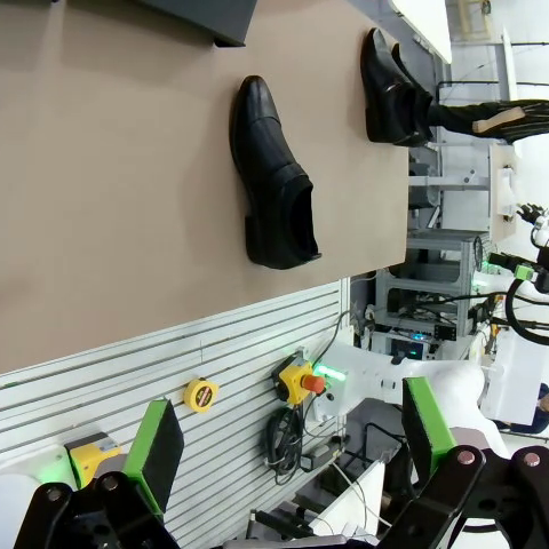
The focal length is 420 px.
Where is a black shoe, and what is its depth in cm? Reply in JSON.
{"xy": [278, 223], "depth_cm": 53.7}
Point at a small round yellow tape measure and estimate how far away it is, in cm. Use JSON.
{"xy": [199, 394], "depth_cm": 72.5}
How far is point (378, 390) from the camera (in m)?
0.944
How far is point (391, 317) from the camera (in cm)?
293.5
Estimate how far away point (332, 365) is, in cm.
100.2
